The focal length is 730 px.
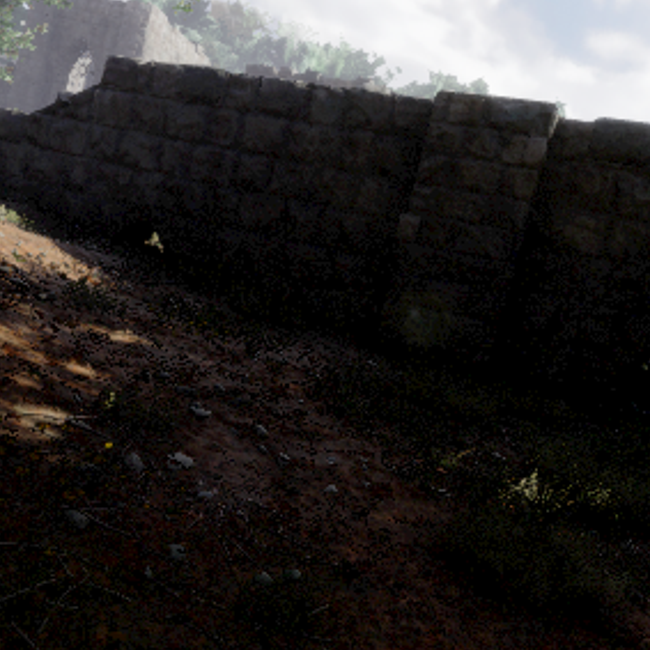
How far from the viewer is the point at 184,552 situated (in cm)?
253

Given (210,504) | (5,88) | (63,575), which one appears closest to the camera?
(63,575)

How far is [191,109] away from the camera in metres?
9.78

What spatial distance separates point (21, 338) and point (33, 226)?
4.64 m

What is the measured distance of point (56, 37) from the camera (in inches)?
1346

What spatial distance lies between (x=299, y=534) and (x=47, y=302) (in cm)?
315

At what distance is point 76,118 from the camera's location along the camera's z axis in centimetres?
1042

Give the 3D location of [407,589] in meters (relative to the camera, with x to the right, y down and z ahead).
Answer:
(0.33, 1.06, 2.85)

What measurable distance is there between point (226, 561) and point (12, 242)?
498cm

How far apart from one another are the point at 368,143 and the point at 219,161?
1991mm

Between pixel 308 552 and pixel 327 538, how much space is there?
0.13 m

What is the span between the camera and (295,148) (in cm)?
924

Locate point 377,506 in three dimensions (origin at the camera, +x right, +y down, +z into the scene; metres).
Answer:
(0.27, 0.92, 3.65)

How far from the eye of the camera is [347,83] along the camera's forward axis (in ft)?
100

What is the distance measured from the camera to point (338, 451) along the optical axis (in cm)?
425

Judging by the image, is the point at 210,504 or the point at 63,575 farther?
the point at 210,504

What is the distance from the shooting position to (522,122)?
7.92 metres

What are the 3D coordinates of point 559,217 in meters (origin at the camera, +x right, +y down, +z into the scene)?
(2.56, -1.16, 8.07)

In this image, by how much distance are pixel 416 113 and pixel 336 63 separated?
6581 centimetres

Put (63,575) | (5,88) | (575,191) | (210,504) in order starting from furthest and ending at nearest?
1. (5,88)
2. (575,191)
3. (210,504)
4. (63,575)

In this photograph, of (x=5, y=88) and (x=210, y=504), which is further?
(x=5, y=88)

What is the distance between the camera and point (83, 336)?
4.99 m

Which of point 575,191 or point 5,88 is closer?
point 575,191
